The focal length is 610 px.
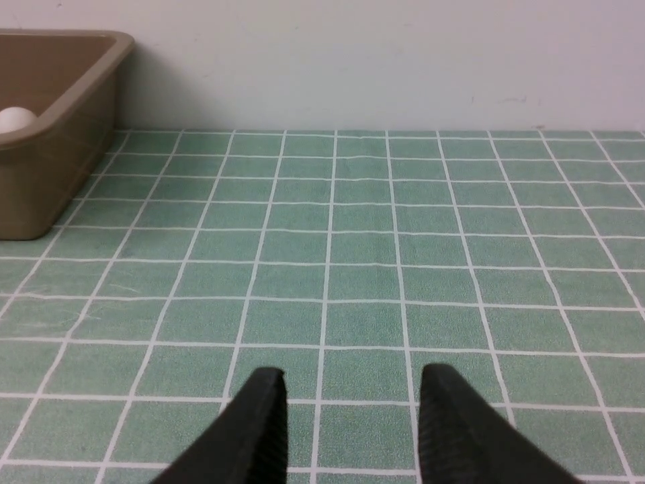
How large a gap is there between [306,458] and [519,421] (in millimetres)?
106

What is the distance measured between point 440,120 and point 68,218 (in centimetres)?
34.0

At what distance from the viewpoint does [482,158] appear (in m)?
0.526

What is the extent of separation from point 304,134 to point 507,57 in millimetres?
194

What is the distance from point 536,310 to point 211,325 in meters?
0.193

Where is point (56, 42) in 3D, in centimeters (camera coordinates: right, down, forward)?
(-22.7, -17.1, 53.1)

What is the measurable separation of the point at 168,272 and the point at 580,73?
0.405m

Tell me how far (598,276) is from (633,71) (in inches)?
10.06

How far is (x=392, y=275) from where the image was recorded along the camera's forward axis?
391mm

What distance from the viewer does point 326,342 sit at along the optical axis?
341mm

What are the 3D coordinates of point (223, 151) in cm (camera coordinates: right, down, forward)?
(-8.6, -7.9, 53.5)

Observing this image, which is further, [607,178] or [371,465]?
[607,178]

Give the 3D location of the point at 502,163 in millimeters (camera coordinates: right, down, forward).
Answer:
(154, -67, 519)

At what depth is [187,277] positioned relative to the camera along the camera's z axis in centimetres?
39.0

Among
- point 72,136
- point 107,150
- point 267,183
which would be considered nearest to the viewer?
point 72,136

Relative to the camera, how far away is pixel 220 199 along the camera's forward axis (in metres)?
0.469

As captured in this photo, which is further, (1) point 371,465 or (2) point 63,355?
(2) point 63,355

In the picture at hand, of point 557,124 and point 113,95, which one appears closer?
point 113,95

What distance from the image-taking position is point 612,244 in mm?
422

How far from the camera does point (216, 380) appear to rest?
0.318 m

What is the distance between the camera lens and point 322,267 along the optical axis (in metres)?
0.398

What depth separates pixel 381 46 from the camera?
0.543 m

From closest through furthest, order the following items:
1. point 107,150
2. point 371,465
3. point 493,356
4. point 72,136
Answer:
point 371,465 < point 493,356 < point 72,136 < point 107,150
